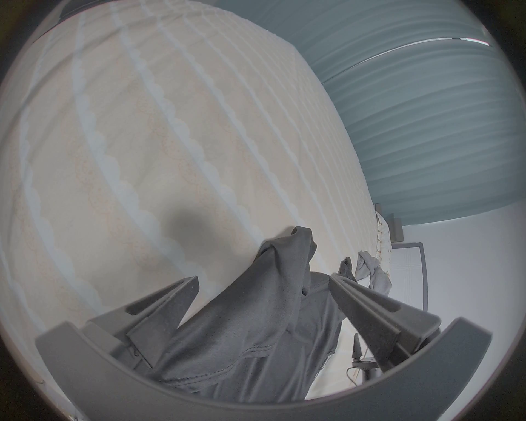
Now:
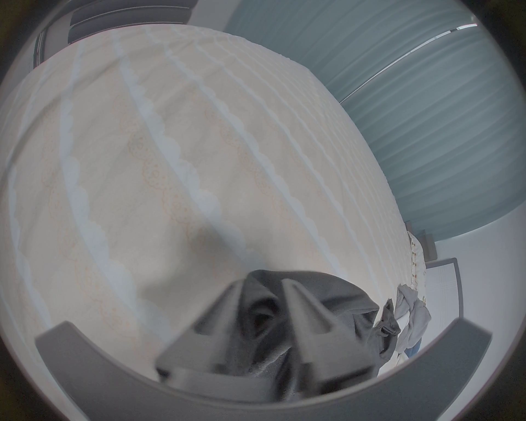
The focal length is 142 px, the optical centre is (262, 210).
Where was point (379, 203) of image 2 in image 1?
[343, 172]
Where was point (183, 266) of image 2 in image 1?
[157, 162]
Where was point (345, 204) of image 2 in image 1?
[301, 157]
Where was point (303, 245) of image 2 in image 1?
[253, 172]
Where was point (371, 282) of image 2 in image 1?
[325, 231]
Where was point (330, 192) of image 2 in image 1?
[286, 144]
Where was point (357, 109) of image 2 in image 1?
[339, 90]
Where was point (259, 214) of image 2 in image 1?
[217, 141]
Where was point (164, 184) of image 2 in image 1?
[151, 113]
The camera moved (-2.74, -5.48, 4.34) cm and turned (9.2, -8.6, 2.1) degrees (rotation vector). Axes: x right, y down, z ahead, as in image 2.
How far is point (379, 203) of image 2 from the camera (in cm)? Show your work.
Same point in image 1: (343, 172)
Lens distortion: too large to triangulate
Depth: about 38.8 cm
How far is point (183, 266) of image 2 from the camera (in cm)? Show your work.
Same point in image 1: (157, 162)
Lens distortion: too large to triangulate
Depth: about 7.8 cm
